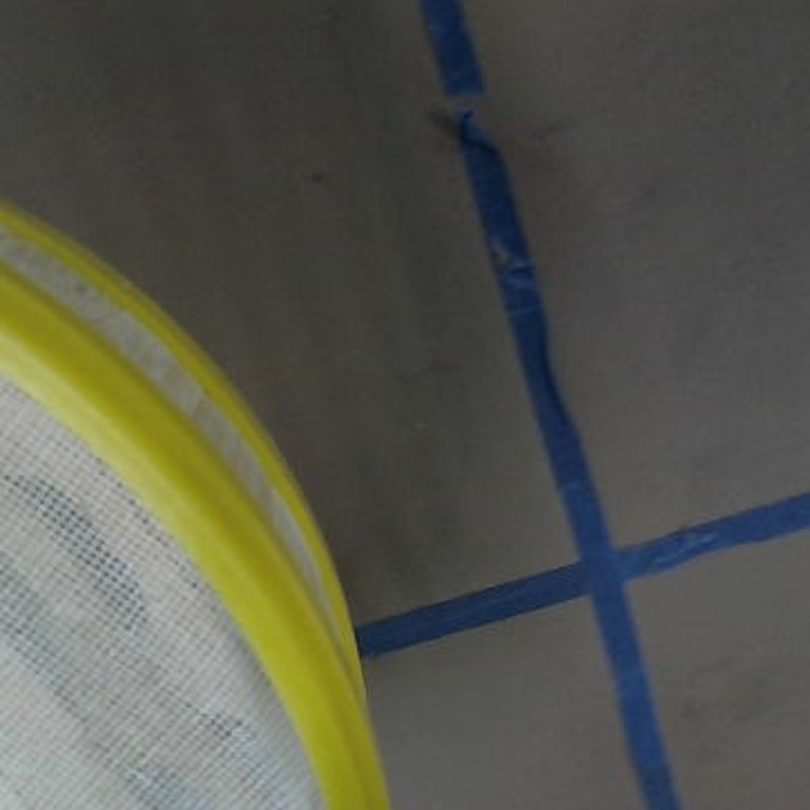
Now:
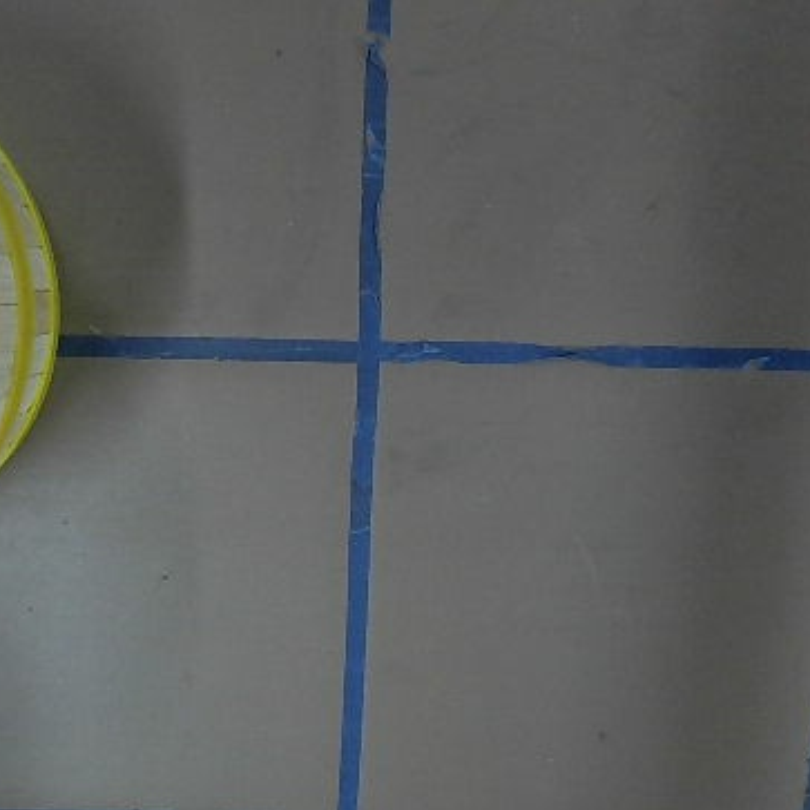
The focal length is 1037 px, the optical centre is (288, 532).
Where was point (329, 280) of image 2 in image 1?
[505, 488]
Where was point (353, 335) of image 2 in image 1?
[568, 557]
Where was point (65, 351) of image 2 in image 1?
hidden
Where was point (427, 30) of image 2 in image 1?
[541, 59]
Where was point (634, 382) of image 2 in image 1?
out of view
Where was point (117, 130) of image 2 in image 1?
hidden
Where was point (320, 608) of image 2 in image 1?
out of view
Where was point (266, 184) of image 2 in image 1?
[364, 379]
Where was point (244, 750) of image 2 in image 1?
out of view
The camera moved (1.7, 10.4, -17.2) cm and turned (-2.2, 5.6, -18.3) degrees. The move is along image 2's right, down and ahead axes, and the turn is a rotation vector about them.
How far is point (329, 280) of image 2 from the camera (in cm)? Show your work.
Match in image 1: (505, 488)
Lens distortion: small
Corrected for the turn = (505, 488) rotated by (2.2, -5.6, 18.3) degrees = (412, 503)
Shift in y = 503 - 280 = 223 px
Pixels from centre = 503 - 532 = -29 px
Depth = (focal length · move down - pixels from centre · move ahead) / shift = (1037 · 10.4 - (-29) · (-17.2)) / 223 = (10784.8 - 498.8) / 223 = 10286 / 223 = 46.1 cm
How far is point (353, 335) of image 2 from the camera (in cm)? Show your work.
Match in image 1: (568, 557)
Lens distortion: small
Corrected for the turn = (568, 557) rotated by (2.2, -5.6, 18.3) degrees = (448, 587)
Shift in y = 587 - 335 = 252 px
Pixels from centre = 587 - 532 = 55 px
Depth = (focal length · move down - pixels from centre · move ahead) / shift = (1037 · 10.4 - 55 · (-17.2)) / 252 = (10784.8 - (-946)) / 252 = 11730.8 / 252 = 46.6 cm
